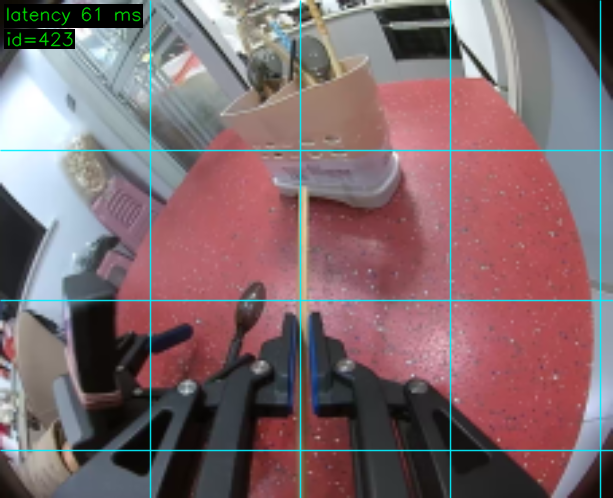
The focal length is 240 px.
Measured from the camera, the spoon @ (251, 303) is 217 mm away.
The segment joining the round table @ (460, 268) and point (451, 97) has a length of 319 mm.
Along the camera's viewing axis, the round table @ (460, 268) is 150 mm out.
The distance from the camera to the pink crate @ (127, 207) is 1135 mm.
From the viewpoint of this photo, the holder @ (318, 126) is 159 mm away.
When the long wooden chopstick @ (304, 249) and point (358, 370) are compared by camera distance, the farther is the long wooden chopstick @ (304, 249).
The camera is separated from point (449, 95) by 262 mm.
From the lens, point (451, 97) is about 256 mm away.
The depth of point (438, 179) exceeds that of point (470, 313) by 67 mm.
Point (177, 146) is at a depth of 928 mm.
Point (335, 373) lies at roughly 75 mm from the camera.
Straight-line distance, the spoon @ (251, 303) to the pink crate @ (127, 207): 1422 mm.
